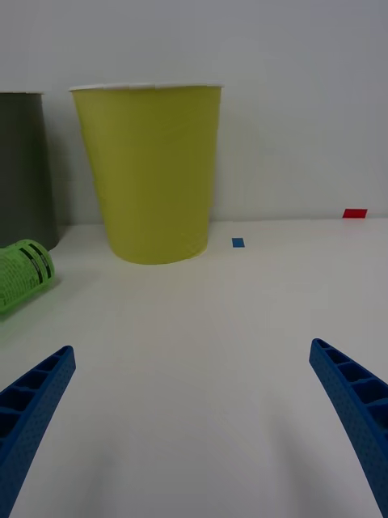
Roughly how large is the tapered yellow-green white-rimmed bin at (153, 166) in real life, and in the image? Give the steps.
True size ≈ 22.7 cm
Edges: (146, 85), (147, 263)
Apparent size = sqrt((147 - 146)^2 + (263 - 85)^2) = 178 px
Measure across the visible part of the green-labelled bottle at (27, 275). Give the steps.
True size ≈ 7.1 cm
Edges: (27, 239), (27, 299)
Apparent size = 299 - 239 = 60 px
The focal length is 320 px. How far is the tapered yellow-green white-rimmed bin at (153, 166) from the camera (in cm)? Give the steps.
Depth = focal length * true size / apparent size = 320 * 22.7 / 178 = 40.8 cm
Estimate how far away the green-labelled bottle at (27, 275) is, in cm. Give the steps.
Depth = focal length * true size / apparent size = 320 * 7.1 / 60 = 37.9 cm
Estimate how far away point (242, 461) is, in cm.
20.6
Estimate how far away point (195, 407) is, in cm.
24.4
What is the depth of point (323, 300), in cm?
37.0
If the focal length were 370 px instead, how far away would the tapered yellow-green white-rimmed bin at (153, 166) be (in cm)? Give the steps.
Depth = focal length * true size / apparent size = 370 * 22.7 / 178 = 47.2 cm
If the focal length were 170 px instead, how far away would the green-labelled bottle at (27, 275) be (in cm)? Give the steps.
Depth = focal length * true size / apparent size = 170 * 7.1 / 60 = 20.1 cm
